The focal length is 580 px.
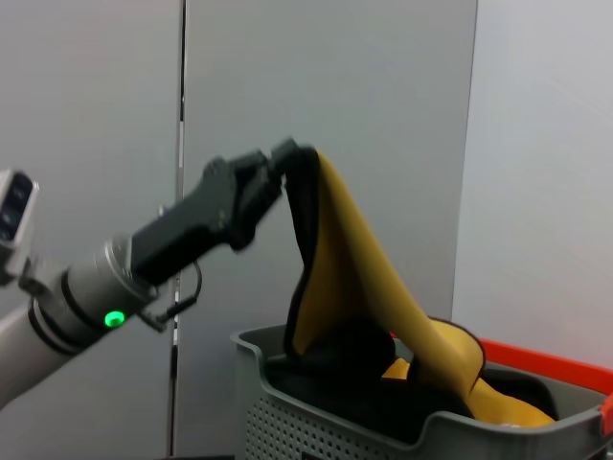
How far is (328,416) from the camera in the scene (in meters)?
0.51

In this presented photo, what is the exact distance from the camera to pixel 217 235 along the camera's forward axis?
398 mm

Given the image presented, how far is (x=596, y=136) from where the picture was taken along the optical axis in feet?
2.23

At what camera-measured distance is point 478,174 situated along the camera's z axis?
85.1 centimetres

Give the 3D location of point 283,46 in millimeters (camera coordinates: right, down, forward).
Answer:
(-37, -239, 751)

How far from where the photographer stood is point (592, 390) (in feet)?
1.90

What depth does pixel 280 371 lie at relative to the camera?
0.58 m

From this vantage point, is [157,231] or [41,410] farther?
[41,410]

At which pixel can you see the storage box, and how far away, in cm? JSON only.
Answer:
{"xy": [316, 412], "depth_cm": 51.9}

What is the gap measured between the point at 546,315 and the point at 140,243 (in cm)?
53.4

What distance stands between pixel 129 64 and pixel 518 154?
51.1 centimetres

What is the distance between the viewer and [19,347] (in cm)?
40.0

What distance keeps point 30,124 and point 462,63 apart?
58.5 cm

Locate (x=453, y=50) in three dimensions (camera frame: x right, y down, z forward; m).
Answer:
(0.203, -0.262, 0.846)

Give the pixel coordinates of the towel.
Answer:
(354, 279)

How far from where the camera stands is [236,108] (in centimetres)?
73.9

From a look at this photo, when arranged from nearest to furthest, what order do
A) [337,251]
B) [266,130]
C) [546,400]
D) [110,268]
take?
1. [110,268]
2. [337,251]
3. [546,400]
4. [266,130]

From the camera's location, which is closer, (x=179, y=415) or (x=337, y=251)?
(x=337, y=251)

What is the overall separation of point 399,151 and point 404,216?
9.3 centimetres
